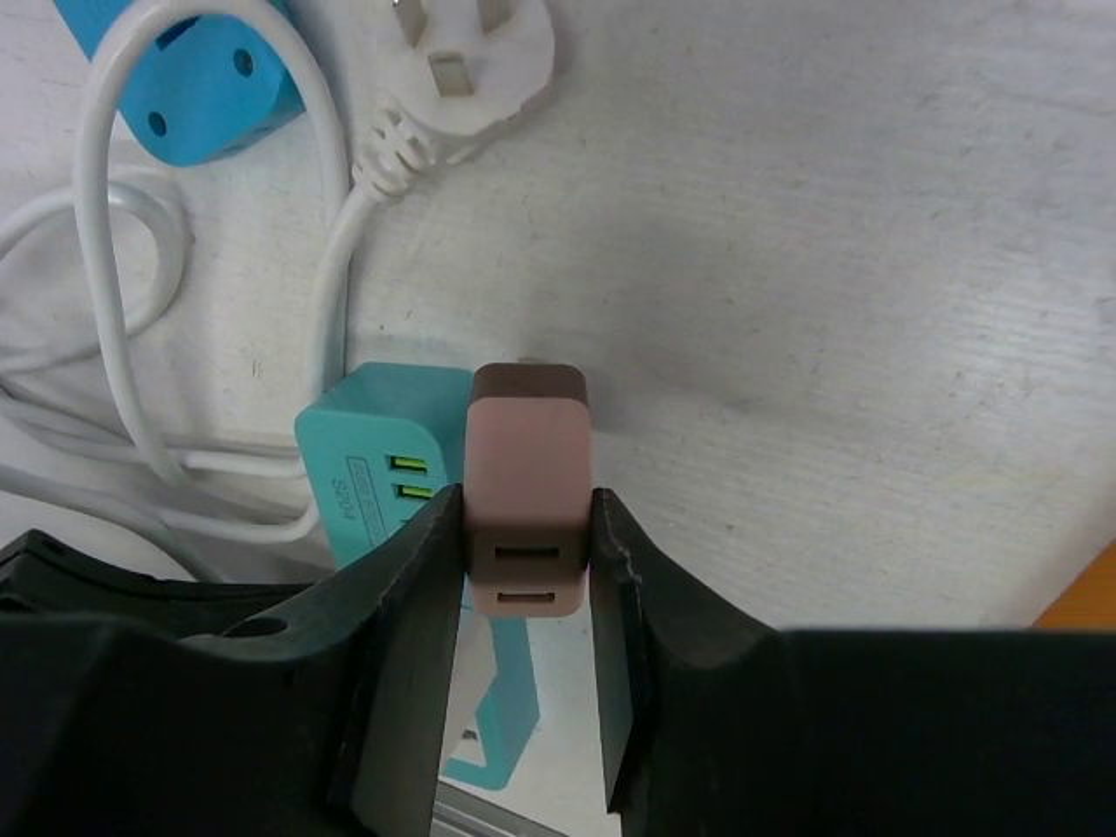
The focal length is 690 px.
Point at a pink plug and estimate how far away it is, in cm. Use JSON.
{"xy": [529, 436], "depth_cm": 14.0}
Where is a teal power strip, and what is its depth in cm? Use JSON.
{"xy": [381, 440], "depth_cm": 18.6}
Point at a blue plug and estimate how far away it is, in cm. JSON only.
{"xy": [211, 88], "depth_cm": 16.8}
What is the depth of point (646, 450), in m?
0.194
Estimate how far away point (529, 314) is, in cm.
18.5
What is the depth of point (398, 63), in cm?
13.3
